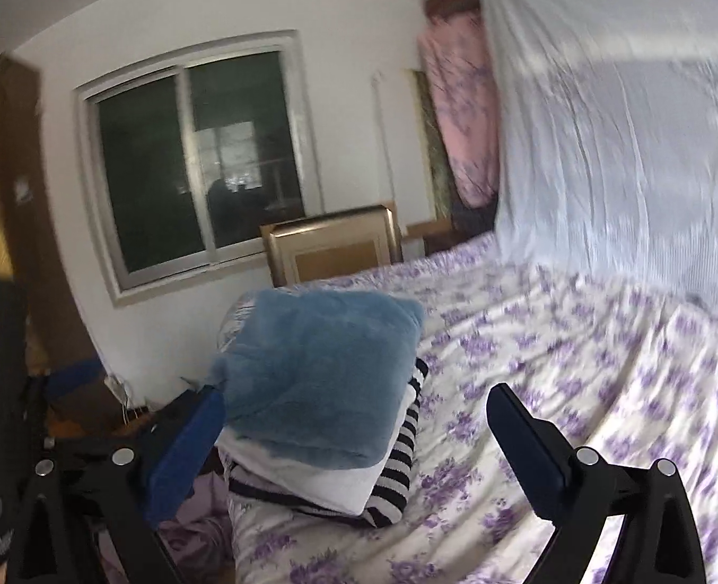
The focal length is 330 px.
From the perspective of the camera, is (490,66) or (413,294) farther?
(490,66)

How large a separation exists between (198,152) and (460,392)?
149.7 cm

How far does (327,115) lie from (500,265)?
1070 millimetres

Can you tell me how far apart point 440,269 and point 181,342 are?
1.284 metres

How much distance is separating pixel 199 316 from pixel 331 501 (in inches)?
56.61

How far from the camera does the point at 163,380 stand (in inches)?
56.99

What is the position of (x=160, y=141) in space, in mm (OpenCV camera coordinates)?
(-949, -722, 1223)

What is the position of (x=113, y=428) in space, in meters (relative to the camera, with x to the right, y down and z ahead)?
(-1.194, 0.662, 1.145)

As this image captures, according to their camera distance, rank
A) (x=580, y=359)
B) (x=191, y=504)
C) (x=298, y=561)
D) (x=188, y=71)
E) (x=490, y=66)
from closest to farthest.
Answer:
1. (x=298, y=561)
2. (x=580, y=359)
3. (x=191, y=504)
4. (x=490, y=66)
5. (x=188, y=71)

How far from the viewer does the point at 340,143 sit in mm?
1434

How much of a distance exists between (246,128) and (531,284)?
1.386 m

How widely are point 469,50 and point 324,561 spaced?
1.626 meters

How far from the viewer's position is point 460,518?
25.1 centimetres

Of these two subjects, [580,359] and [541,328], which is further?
[541,328]

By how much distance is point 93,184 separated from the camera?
3.641ft

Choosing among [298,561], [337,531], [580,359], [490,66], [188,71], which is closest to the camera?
[298,561]

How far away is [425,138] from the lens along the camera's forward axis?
59.11 inches

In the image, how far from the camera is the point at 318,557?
0.225 m

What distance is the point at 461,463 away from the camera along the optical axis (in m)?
0.320

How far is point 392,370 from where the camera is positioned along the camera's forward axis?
0.898ft

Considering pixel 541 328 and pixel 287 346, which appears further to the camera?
pixel 541 328

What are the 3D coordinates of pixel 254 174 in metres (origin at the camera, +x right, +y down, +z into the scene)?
(-0.505, -0.568, 1.442)

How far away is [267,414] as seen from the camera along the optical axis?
0.231 m
